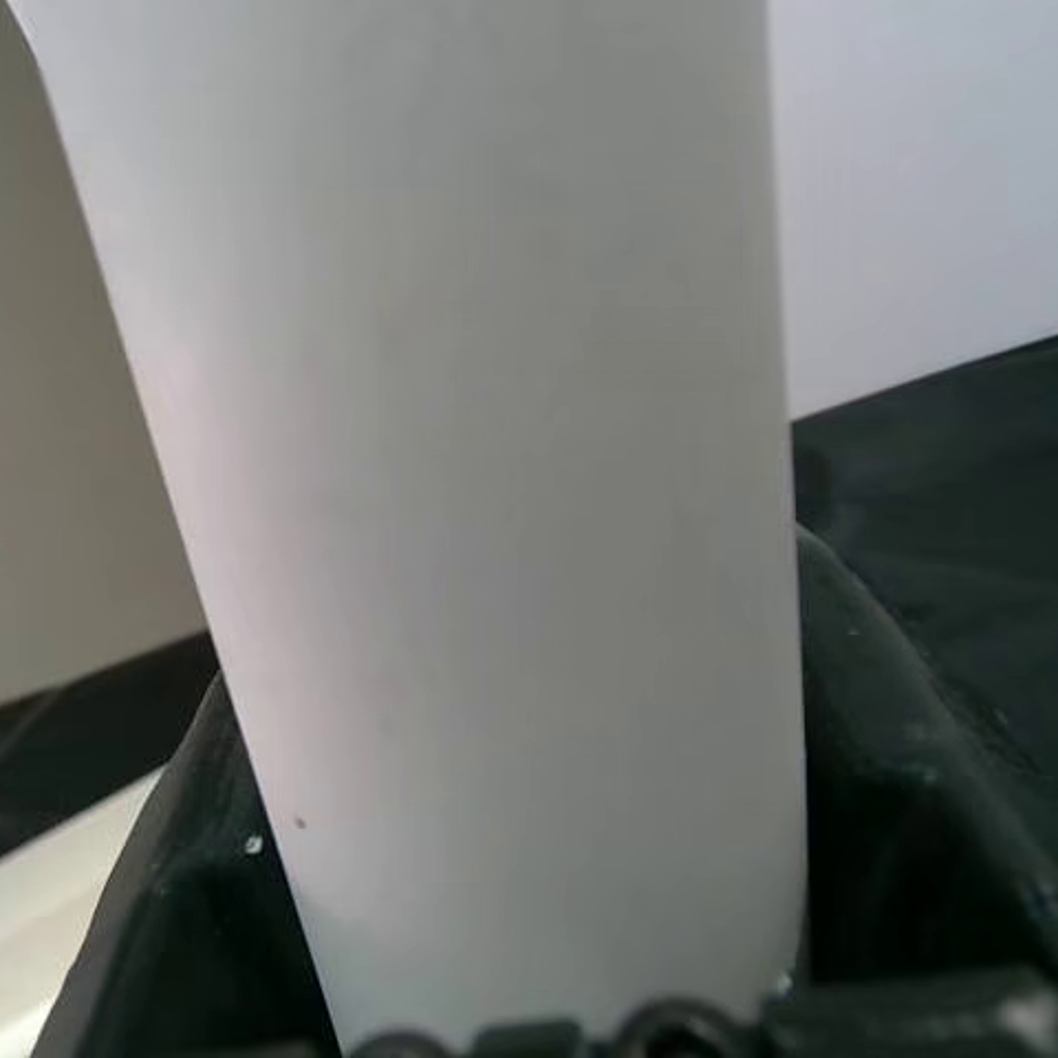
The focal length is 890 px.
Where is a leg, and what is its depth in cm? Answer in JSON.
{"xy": [444, 486], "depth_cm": 5.6}
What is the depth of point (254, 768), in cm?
6.3
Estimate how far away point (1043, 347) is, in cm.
40.8
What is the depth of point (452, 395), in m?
0.06
